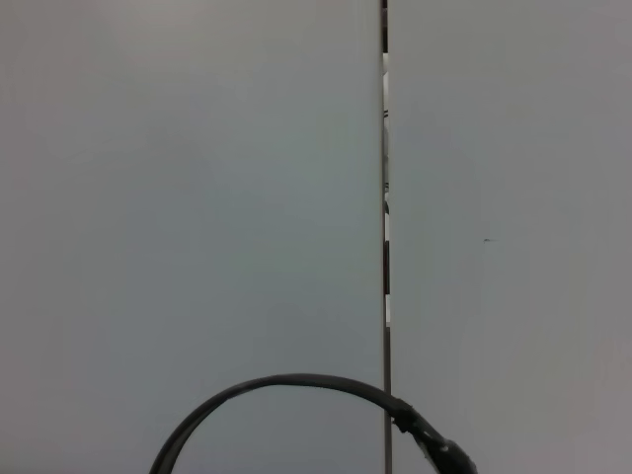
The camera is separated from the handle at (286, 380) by 472 mm.
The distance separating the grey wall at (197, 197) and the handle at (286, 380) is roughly 165 mm.
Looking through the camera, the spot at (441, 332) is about 453 mm away.
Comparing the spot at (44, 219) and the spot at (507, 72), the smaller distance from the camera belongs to the spot at (507, 72).
